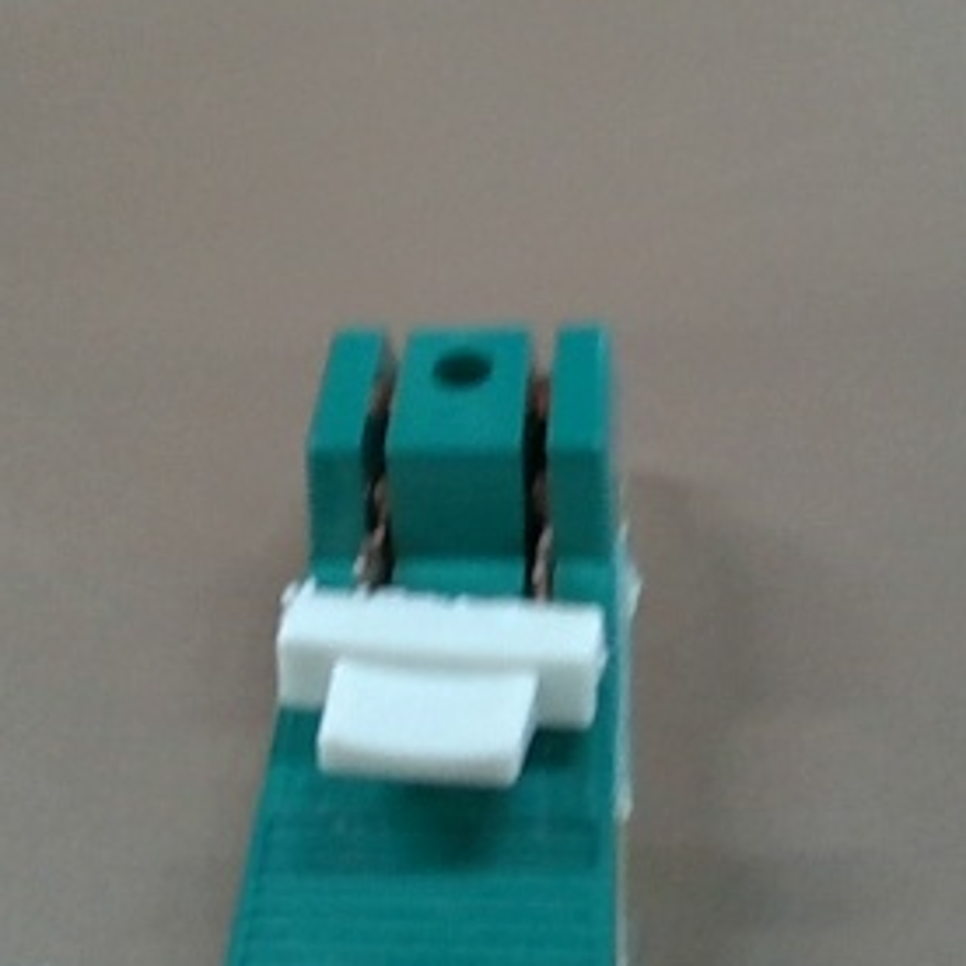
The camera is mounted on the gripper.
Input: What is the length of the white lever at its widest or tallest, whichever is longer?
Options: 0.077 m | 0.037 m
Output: 0.037 m
